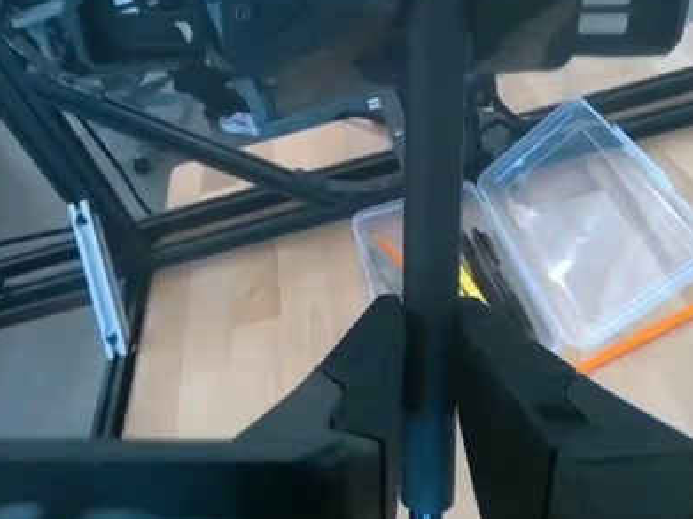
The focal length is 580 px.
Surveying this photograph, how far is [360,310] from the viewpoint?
0.52 meters

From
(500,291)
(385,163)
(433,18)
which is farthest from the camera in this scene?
(385,163)

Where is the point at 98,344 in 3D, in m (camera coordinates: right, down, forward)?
(-0.240, 0.082, 0.576)

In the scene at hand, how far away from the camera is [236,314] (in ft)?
1.83

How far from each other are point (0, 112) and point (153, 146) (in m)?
0.12

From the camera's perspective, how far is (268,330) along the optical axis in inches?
21.01

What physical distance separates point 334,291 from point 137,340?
197 mm

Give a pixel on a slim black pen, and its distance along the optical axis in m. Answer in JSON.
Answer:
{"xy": [431, 185], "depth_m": 0.093}

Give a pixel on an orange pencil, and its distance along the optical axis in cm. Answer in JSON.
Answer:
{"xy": [653, 326], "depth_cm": 43.4}

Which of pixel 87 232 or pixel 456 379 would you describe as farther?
pixel 87 232

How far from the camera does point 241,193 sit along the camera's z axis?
2.144 feet

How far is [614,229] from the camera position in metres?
0.51

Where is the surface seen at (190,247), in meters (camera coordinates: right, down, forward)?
(-0.165, -0.014, 0.623)

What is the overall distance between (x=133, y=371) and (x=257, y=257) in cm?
16.0

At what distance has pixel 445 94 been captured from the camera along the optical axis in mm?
88

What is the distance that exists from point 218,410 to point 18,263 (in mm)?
348

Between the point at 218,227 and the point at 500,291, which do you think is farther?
the point at 218,227

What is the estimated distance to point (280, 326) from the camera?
533 millimetres

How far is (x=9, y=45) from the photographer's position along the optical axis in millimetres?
457
